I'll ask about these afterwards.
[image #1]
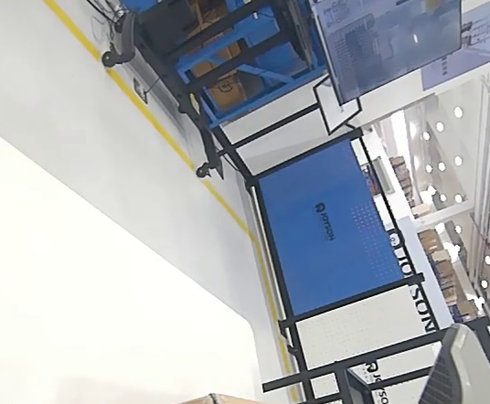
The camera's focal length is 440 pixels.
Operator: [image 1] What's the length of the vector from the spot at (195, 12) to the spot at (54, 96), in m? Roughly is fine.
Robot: Roughly 1.1 m in a straight line.
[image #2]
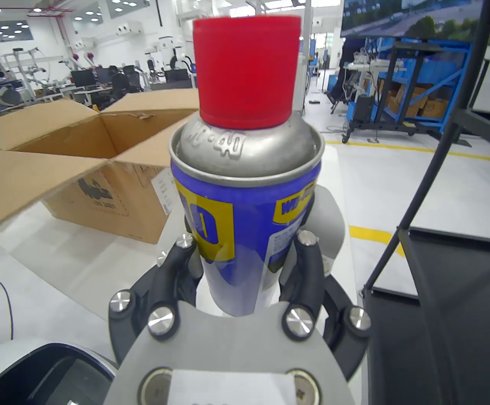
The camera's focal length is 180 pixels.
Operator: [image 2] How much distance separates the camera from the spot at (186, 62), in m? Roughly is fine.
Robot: That's 3.9 m.
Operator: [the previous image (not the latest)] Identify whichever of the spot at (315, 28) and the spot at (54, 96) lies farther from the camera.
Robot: I think the spot at (315, 28).
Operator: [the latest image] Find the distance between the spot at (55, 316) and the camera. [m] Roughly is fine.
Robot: The camera is 0.7 m from the spot at (55, 316).
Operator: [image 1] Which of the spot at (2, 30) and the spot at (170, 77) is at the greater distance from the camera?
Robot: The spot at (170, 77) is deeper.
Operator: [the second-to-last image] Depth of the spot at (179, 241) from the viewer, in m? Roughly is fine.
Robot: 2.4 m.
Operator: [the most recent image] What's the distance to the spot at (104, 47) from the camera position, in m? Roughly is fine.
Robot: Approximately 4.8 m.
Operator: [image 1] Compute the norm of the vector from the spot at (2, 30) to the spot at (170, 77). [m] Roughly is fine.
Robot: Close to 1.2 m.
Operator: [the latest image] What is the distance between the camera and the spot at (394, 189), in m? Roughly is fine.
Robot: About 1.4 m.
